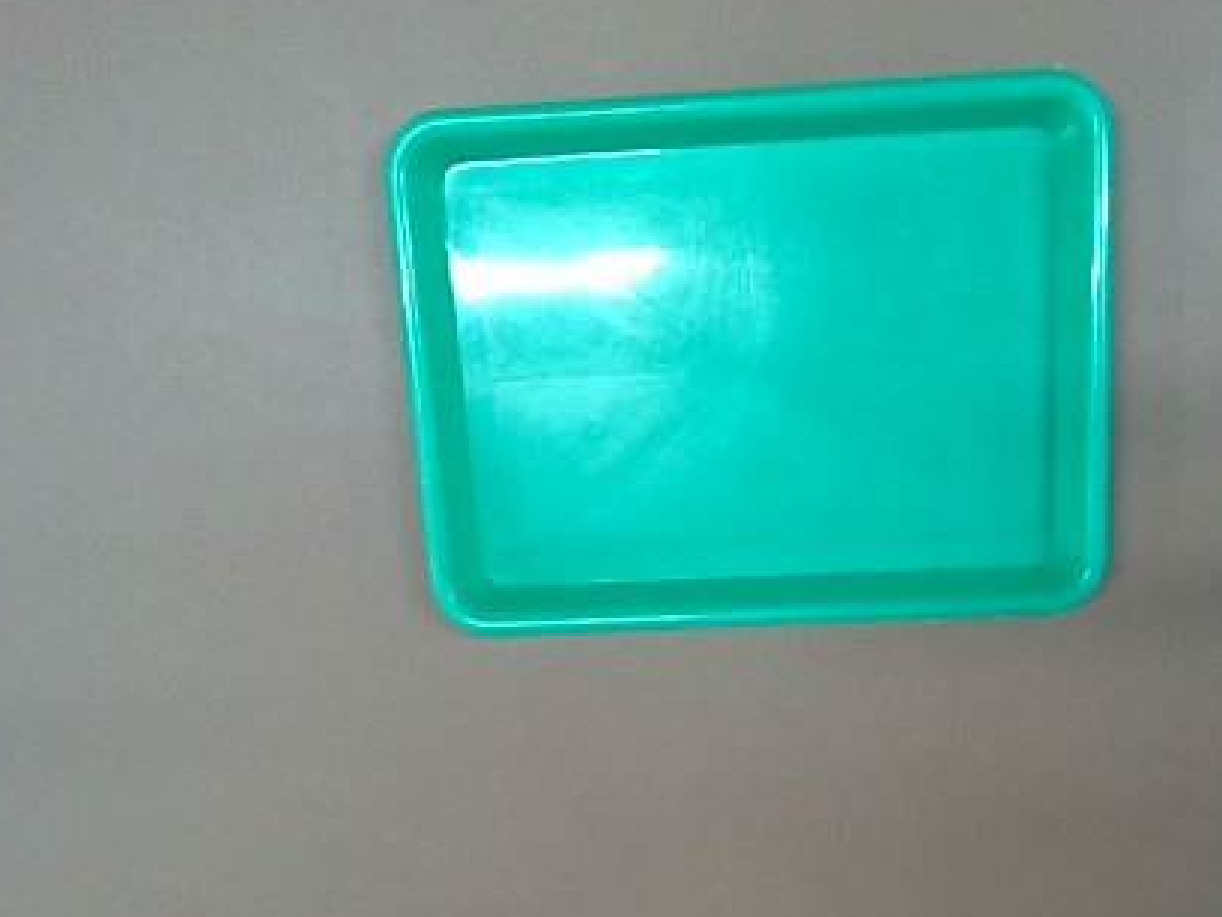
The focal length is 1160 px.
[request] Tell me if the green tray would slide into a 20 centimetres opening without touching the sides.
[reply] No
